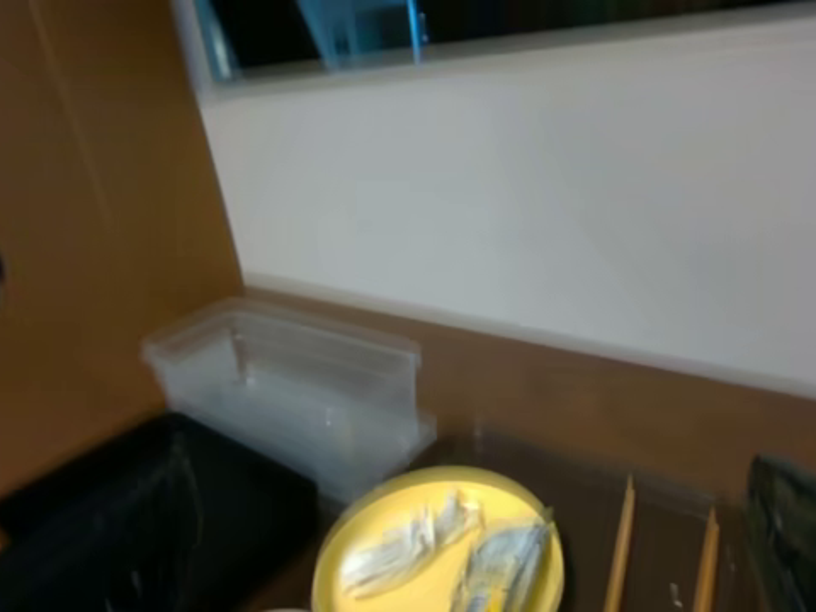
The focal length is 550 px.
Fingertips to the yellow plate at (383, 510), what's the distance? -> approximately 0.409 m
